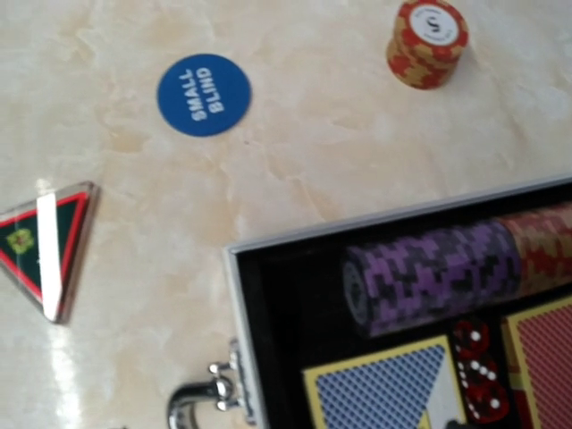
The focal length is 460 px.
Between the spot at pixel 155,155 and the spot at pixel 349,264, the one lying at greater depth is the spot at pixel 155,155.
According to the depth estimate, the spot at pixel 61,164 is 9 inches from the camera.
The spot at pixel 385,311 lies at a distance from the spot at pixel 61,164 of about 7 inches.
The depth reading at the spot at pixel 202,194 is 9 inches.
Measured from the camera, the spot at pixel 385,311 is 7 inches away.
